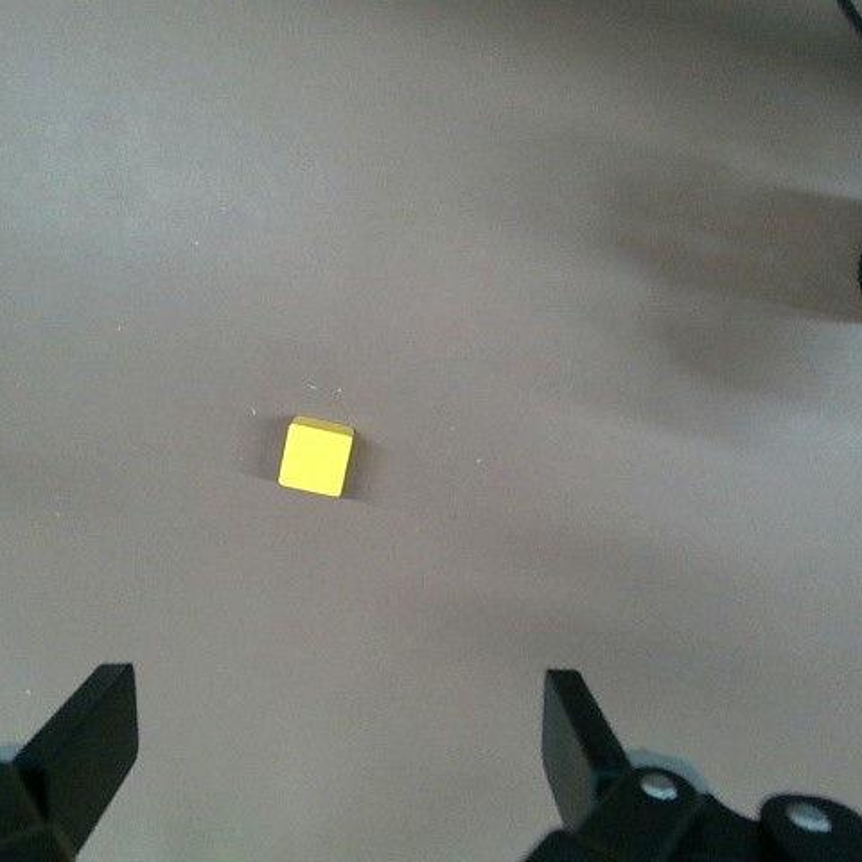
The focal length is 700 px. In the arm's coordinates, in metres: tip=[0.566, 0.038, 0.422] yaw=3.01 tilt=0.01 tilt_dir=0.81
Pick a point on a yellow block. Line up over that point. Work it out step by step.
Yellow block: at (318, 448)
Spot straight below the gripper: (379, 439)
Offset right in the image ≈ -0.047 m
Offset up in the image ≈ 0.001 m
Image right, in the arm's axes = (cos(yaw), sin(yaw)) = (cos(3.01), sin(3.01)) = (-0.991, 0.131)
Image up, in the arm's axes = (-sin(yaw), cos(yaw)) = (-0.131, -0.991)
Move = offset right × image right + offset up × image up = -0.047 × (-0.991, 0.131) + 0.001 × (-0.131, -0.991) = (0.046, -0.007) m
New position = tip + move = (0.566, 0.038) + (0.046, -0.007) = (0.612, 0.031) m
Distance to move = √(0.046² + (-0.007)²) = 0.047 m
Already lined up (within 0.02 m)? 0.047 ≥ 0.02, so no
